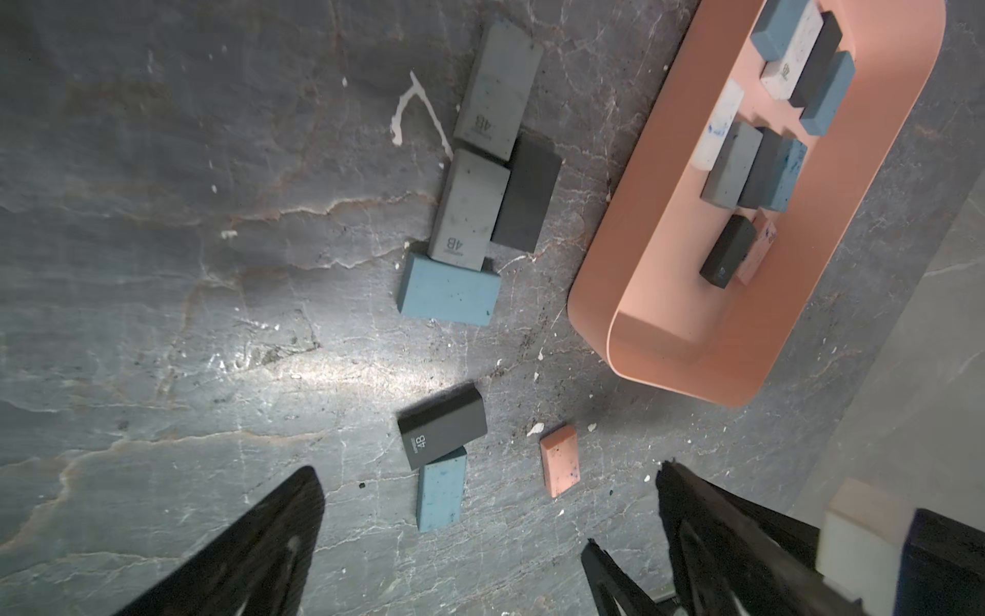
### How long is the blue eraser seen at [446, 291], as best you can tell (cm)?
I'd put the blue eraser seen at [446, 291] at 4.5 centimeters.

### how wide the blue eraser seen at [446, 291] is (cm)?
Just about 2.4 centimeters.

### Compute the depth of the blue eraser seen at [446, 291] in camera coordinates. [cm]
15.4 centimeters or so.

